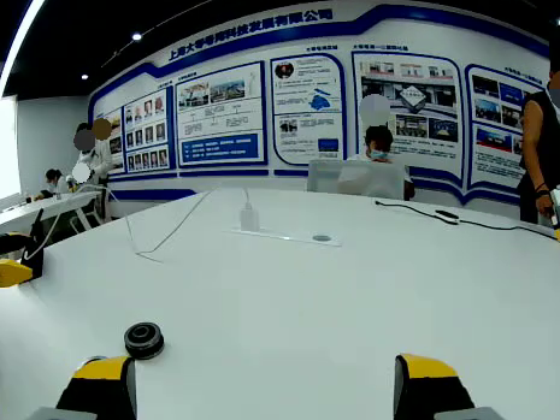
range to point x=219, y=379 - 181 millimeters
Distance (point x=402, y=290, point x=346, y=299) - 90 millimeters
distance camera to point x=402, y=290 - 321 millimeters
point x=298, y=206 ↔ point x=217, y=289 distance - 560 millimeters
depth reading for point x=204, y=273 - 385 millimeters
